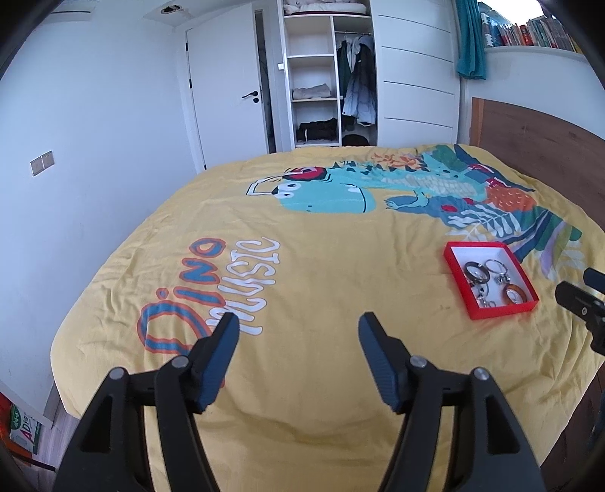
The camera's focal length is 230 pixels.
> How big is the depth gap between the spot at column 223, row 96 and the spot at column 159, row 360 in cm?
The spot at column 223, row 96 sits deeper in the scene than the spot at column 159, row 360, by 141.0 cm.
> Measure the straight-line distance from the spot at column 208, row 436 to the spot at column 162, row 381. Answer in cm.
In the real scene, the spot at column 208, row 436 and the spot at column 162, row 381 are separated by 26.2 cm, point to point.
> Which is closer to where the photo was taken from, the spot at column 272, row 336 or the spot at column 267, row 268?
Looking at the spot at column 272, row 336 and the spot at column 267, row 268, what sits nearer the lens is the spot at column 272, row 336.
> Is the spot at column 208, row 436 or is the spot at column 162, row 381 the farther one from the camera?
Of the two, the spot at column 208, row 436 and the spot at column 162, row 381, the farther is the spot at column 208, row 436.
